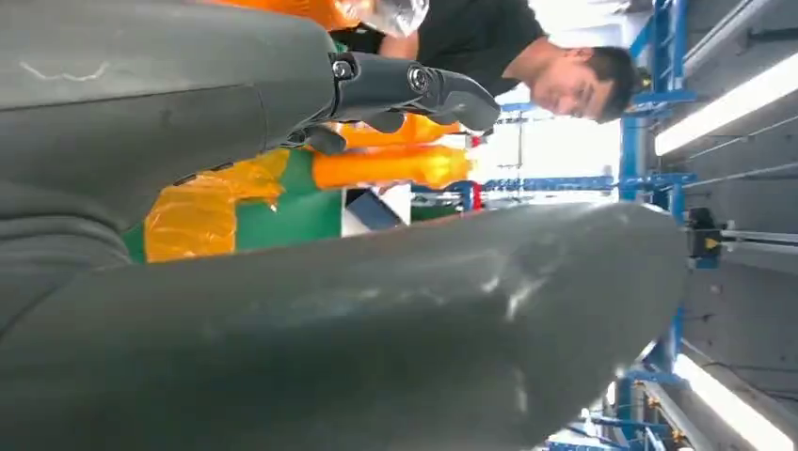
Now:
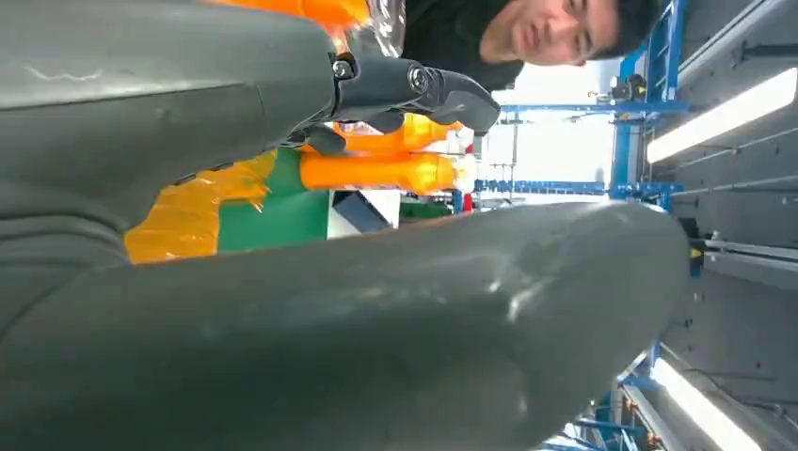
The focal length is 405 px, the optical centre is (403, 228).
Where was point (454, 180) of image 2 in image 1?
[467, 172]
